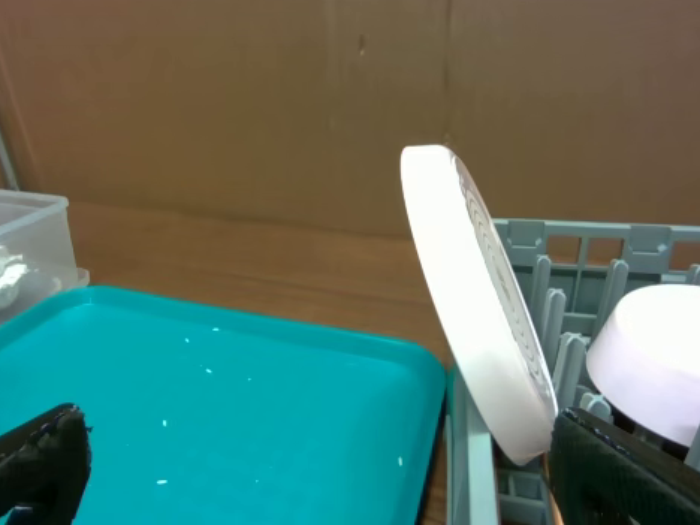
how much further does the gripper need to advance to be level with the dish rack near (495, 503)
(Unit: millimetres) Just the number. 47
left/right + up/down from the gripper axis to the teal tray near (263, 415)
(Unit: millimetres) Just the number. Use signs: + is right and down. -41, +186
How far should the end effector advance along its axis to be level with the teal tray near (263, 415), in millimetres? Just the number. 205
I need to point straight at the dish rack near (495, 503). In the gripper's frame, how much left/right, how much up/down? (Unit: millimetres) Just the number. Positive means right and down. +63, +80
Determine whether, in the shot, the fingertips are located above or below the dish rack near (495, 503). above
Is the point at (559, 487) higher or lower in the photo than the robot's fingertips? lower
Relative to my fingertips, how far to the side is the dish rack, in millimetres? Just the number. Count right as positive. +63
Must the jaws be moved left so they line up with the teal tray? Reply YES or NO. YES
